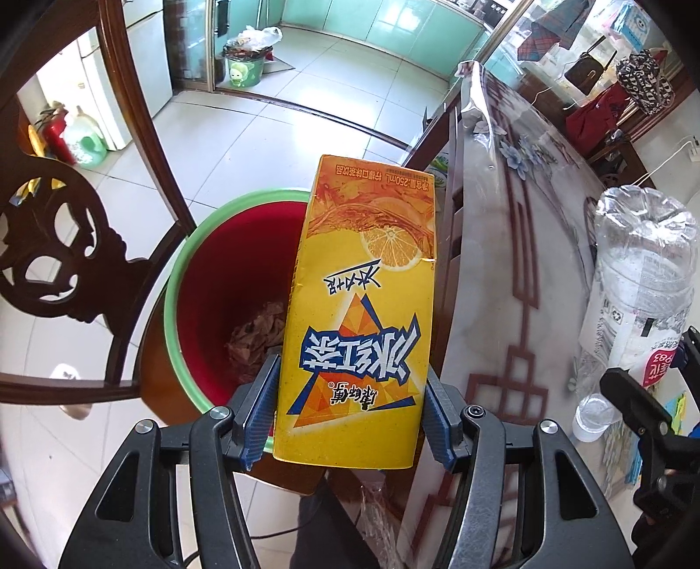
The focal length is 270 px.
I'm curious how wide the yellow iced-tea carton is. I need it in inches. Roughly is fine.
2 inches

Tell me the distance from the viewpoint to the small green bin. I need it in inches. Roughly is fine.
41 inches

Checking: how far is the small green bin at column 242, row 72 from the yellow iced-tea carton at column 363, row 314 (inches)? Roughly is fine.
64 inches

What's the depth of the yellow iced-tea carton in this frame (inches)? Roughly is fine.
4 inches

